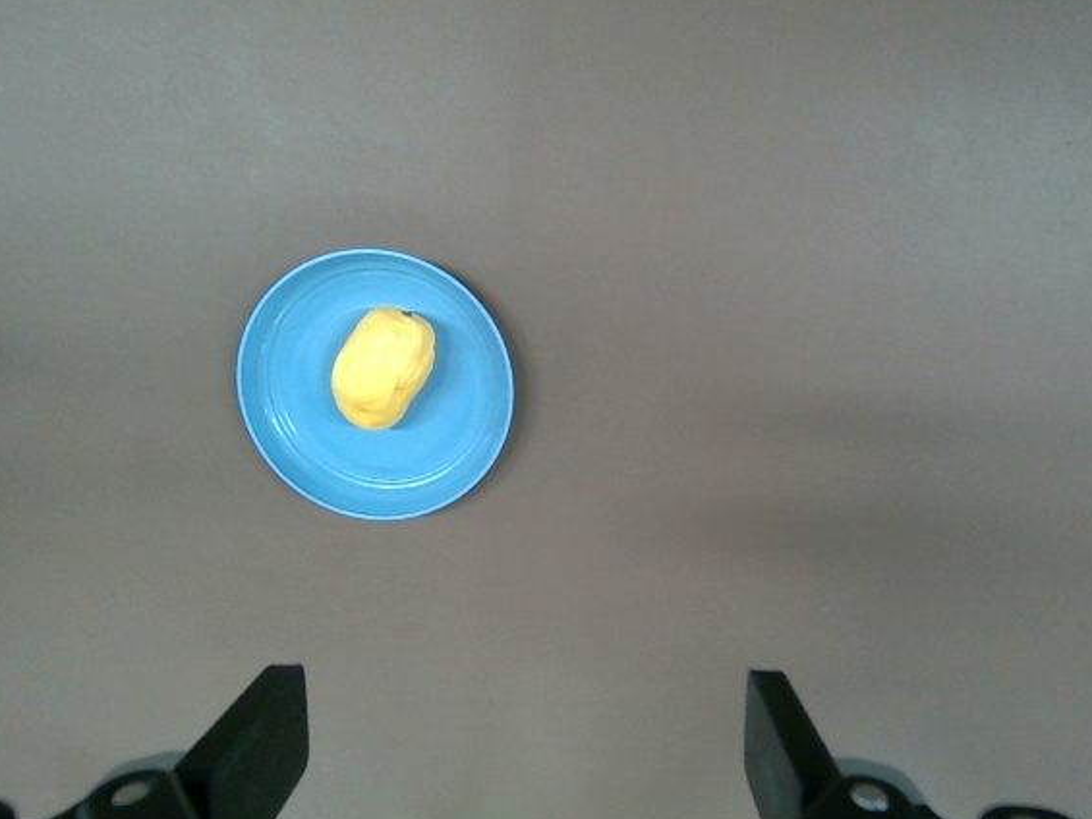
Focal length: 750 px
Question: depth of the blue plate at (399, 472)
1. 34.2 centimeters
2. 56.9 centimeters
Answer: 2

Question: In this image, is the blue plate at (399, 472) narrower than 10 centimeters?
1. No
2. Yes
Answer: 1

